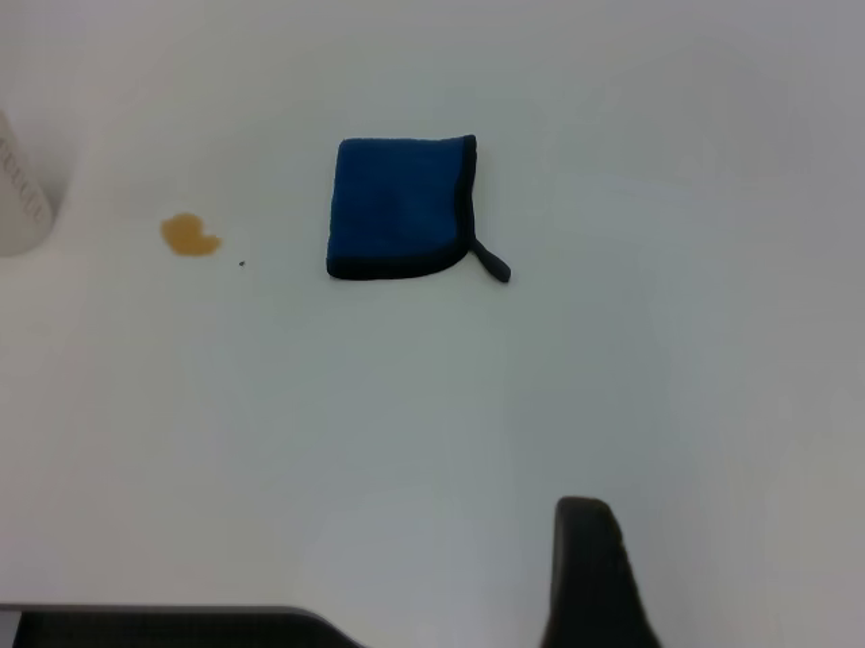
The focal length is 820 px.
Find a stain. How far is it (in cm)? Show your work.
Pixel: (184, 236)
Endpoints: (174, 251), (202, 223)
Span in the image = sqrt((202 - 174)**2 + (251 - 223)**2) = 40 px
Physical span ~ 3.0 cm
Depth = focal length * physical span / span in the image = 820 * 3.0 / 40 = 61.5 cm
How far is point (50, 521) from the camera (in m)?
0.51
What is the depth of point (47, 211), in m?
0.62
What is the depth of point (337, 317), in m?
0.57
